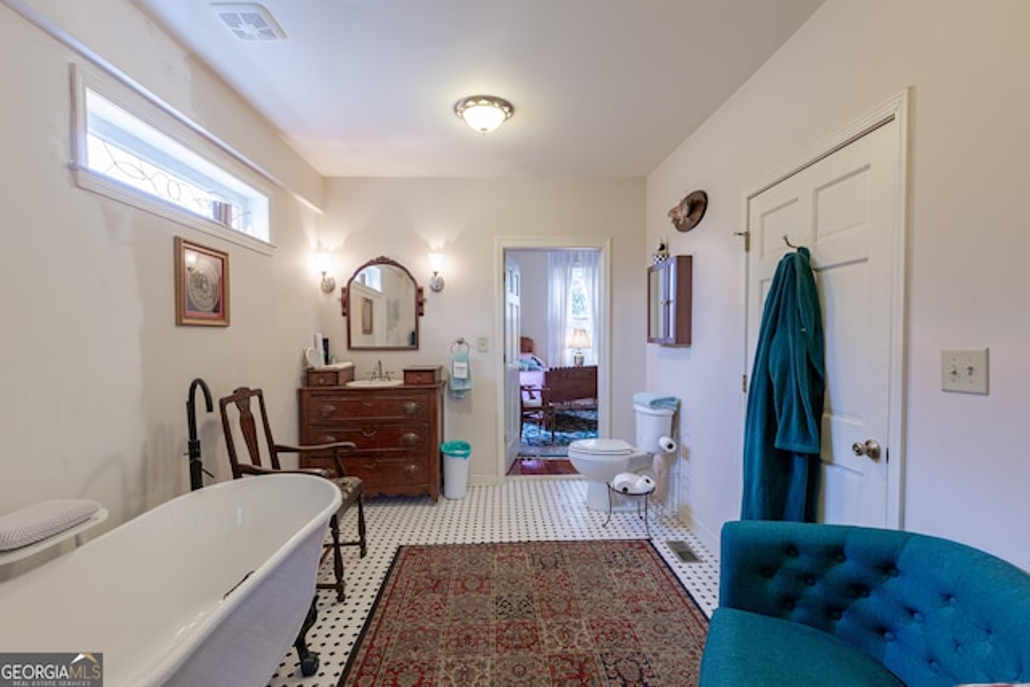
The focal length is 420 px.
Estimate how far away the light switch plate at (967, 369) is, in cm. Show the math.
Opposite edges: (940, 371), (989, 371)
Actual size ≈ 13.0 cm
Apparent size = 989 - 940 = 49 px
Depth = focal length × actual size / apparent size = 420 × 13.0 / 49 = 111.4 cm
